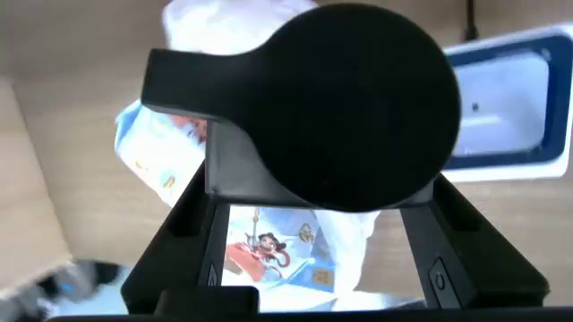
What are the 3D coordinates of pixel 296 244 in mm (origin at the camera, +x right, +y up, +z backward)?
(10, -76, -260)

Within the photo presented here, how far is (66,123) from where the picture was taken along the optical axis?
450 mm

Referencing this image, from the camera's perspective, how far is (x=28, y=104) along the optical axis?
0.473 m

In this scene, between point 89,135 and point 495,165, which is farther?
point 89,135

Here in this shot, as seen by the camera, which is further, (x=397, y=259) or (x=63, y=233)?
(x=63, y=233)

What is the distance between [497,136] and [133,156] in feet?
0.989

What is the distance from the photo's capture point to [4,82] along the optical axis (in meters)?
0.460

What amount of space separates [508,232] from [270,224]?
0.727 ft

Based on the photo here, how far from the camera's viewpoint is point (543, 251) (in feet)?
0.858

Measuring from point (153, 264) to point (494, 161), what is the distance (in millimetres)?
234

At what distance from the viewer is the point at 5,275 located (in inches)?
18.19

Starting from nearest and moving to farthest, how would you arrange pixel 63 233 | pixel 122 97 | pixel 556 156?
pixel 556 156
pixel 122 97
pixel 63 233

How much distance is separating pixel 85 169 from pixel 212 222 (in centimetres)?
47.5

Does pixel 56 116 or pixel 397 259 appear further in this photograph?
pixel 56 116

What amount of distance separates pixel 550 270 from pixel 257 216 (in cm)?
27.3

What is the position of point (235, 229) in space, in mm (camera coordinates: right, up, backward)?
(-44, -63, -262)

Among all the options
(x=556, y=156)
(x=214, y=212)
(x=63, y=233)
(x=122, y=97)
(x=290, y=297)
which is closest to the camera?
(x=214, y=212)

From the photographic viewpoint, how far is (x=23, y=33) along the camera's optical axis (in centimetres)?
44.3

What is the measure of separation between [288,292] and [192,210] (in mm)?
201

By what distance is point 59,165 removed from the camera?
47.8 centimetres

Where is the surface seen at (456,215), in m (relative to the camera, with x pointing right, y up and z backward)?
(0.052, -0.017, -0.087)

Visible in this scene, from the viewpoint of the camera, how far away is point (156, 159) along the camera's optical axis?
0.267 metres

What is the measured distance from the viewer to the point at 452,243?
0.076 metres
